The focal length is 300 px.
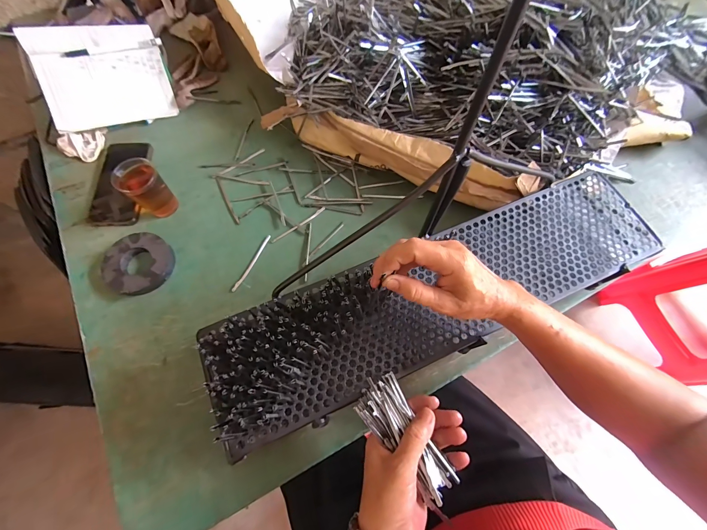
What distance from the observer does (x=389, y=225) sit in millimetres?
477

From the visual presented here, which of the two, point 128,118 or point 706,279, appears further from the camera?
point 706,279

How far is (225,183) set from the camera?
0.52 meters

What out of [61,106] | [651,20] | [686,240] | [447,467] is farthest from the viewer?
[686,240]

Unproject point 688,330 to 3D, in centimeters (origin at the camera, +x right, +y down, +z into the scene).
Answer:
(125.8, 24.6, 112.0)

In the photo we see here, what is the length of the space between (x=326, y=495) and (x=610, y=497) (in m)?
0.99

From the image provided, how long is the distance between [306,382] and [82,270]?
41.0 centimetres

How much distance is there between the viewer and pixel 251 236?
1.607 feet

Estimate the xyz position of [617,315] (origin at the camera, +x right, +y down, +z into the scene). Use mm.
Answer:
(915, 174, 1032)

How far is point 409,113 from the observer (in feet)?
1.62

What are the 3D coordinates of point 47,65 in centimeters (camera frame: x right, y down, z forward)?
(-53.2, -34.7, 51.8)

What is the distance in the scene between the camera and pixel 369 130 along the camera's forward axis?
0.47m

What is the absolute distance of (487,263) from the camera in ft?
1.30

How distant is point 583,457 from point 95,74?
60.91 inches

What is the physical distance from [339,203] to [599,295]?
1.15 meters

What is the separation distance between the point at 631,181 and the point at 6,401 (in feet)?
5.65

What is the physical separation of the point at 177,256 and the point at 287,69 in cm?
36.6

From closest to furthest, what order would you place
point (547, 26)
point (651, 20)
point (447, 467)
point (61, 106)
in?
point (447, 467) < point (547, 26) < point (61, 106) < point (651, 20)

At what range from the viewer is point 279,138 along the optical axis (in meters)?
0.56

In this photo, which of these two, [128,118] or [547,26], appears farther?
[128,118]

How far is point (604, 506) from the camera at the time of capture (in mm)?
885

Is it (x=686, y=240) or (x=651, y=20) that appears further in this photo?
(x=686, y=240)

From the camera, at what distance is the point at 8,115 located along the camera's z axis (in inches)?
31.81
